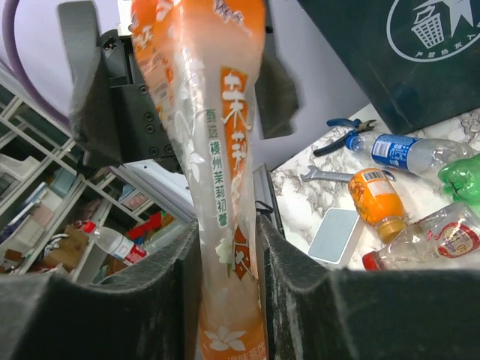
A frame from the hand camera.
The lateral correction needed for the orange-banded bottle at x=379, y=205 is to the right.
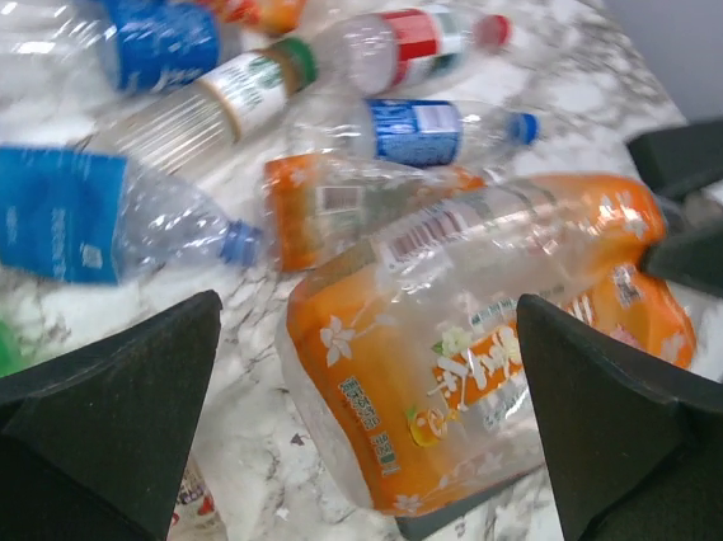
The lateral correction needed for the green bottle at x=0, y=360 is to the left.
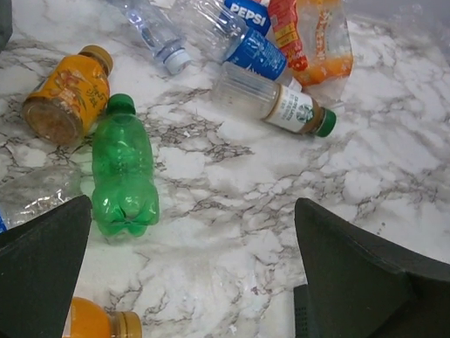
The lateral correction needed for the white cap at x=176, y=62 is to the left.
